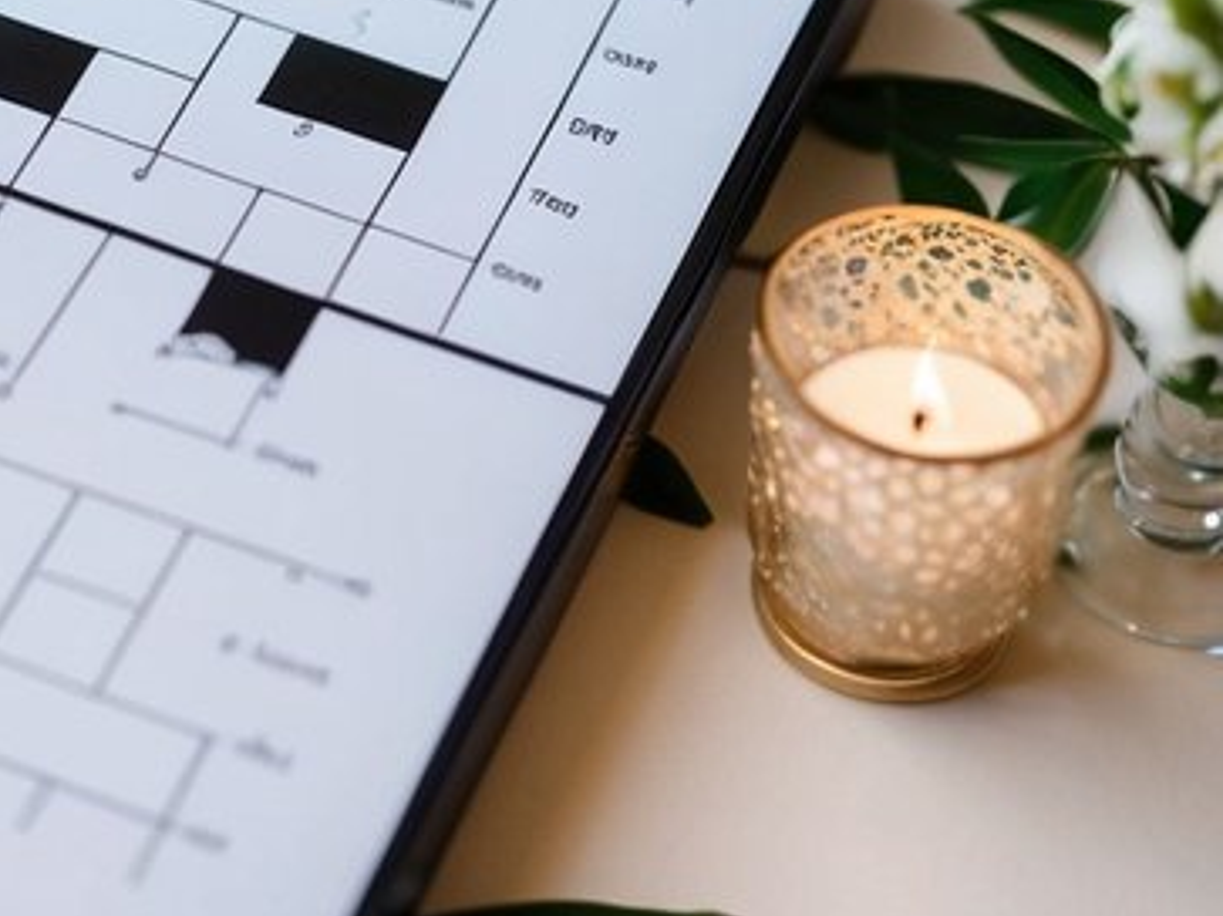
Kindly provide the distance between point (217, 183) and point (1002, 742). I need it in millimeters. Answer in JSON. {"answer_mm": 159}
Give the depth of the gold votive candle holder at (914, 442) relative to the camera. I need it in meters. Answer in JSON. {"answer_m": 1.044}
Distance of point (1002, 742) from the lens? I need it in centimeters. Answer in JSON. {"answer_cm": 105.7}
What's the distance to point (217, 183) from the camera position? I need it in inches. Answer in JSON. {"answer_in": 43.3}
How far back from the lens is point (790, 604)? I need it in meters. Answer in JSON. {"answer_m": 1.065}
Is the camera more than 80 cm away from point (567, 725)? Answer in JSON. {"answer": true}
